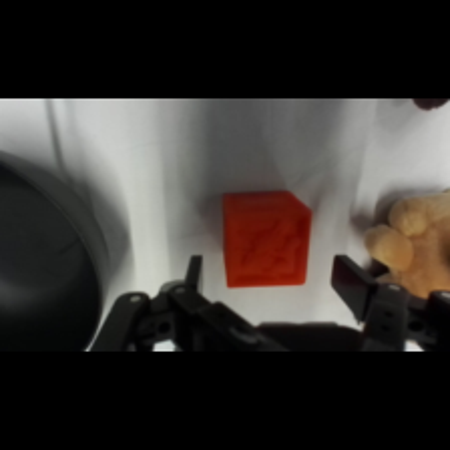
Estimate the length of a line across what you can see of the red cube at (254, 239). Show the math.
True span ≈ 5.5 cm
Opposite edges: (223, 239), (308, 239)
Span in pixels = 308 - 223 = 85 px
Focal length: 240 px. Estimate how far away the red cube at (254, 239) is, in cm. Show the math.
Distance = focal length · true span / span in pixels = 240 · 5.5 / 85 = 15.5 cm
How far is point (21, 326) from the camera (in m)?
0.213
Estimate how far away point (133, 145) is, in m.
0.185
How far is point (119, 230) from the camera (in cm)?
20.7
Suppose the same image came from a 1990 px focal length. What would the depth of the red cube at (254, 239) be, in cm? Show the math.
Distance = focal length · true span / span in pixels = 1990 · 5.5 / 85 = 128.8 cm
